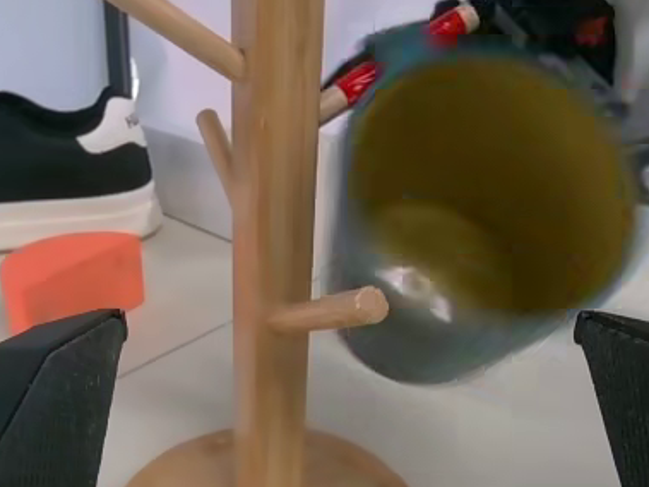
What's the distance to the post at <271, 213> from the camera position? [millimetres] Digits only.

194

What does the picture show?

A gripper's view of a wooden peg stand and a tilted grey mug, with an orange block and a shoe on the left.

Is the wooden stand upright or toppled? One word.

Upright

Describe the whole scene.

A wooden stand with several pegs and a round base stands on a pale tiled floor, with a grey mug with a yellowish-brown inside tilted beside it. An orange block and a black and white shoe are on the left, and a dark mechanical-looking object with red-banded parts is behind the mug. Two dark gripper fingers show at the left and right edges.

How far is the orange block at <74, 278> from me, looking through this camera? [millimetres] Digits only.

405

